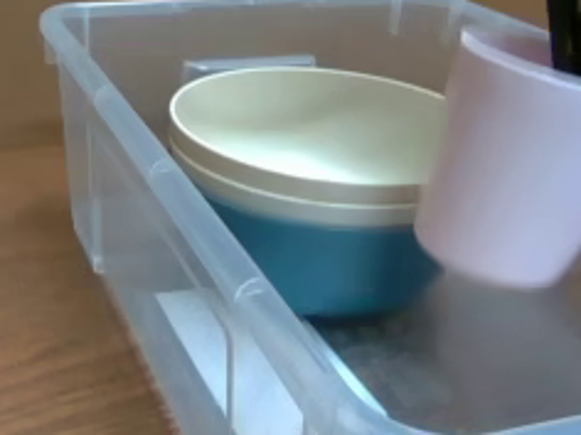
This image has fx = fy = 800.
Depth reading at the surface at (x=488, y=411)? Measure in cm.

40.0 centimeters

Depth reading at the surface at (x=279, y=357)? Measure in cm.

20.0 centimeters

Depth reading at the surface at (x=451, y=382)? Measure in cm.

41.4 centimeters

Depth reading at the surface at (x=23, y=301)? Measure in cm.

42.4 centimeters

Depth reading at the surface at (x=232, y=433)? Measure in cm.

27.5 centimeters

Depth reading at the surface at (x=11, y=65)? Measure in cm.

57.3 centimeters

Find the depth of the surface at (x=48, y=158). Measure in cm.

59.1 centimeters

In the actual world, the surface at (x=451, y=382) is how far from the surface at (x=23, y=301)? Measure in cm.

22.4 centimeters

